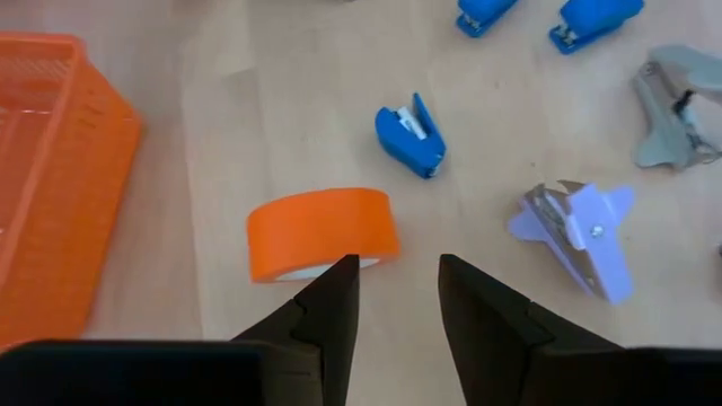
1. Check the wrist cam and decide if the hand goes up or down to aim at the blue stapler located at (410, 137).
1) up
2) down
1)
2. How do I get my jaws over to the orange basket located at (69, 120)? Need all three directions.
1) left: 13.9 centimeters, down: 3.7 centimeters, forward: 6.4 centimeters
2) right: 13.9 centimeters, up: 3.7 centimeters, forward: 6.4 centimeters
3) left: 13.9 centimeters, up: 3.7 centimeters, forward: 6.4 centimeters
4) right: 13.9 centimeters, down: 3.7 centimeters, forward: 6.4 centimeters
3)
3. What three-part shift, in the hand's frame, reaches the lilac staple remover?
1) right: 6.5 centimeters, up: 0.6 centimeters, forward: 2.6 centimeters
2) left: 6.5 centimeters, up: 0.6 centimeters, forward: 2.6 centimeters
1)
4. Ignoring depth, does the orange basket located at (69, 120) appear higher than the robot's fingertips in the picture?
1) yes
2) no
1)
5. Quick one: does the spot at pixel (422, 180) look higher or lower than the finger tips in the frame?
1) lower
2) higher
2)
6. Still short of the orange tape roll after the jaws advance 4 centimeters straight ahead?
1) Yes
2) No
2)
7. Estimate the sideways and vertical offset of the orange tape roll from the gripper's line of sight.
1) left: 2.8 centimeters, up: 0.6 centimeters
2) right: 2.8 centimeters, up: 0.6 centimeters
1)
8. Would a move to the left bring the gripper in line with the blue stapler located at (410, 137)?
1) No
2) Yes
1)
